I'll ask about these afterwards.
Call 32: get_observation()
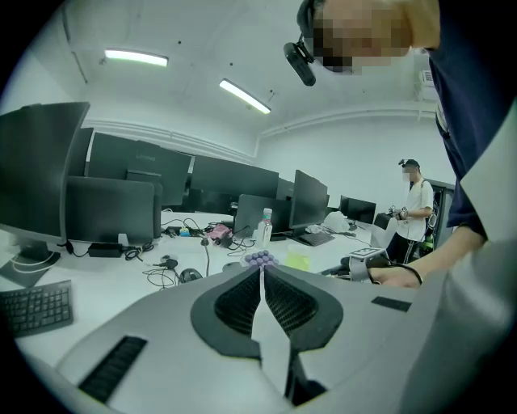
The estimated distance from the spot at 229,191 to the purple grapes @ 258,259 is 0.603 m.
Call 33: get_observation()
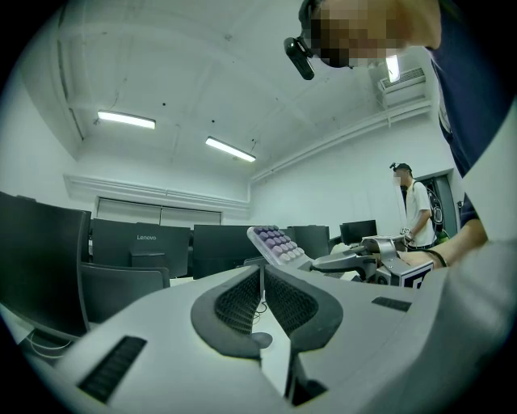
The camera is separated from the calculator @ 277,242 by 0.219 m.
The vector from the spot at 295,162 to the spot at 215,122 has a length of 2.044 m.
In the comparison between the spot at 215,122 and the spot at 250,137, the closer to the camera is the spot at 215,122.
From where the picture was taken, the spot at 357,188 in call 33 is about 1.954 m away.
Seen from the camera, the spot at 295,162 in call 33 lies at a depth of 2.846 m.
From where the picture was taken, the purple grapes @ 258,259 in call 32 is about 0.270 m away.
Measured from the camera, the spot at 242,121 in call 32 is 3.063 m away.
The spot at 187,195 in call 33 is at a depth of 2.668 m.
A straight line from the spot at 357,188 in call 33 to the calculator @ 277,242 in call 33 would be 2.541 m long.
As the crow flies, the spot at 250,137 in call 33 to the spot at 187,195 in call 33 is 2.035 m.
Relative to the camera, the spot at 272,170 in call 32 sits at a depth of 3.294 m.
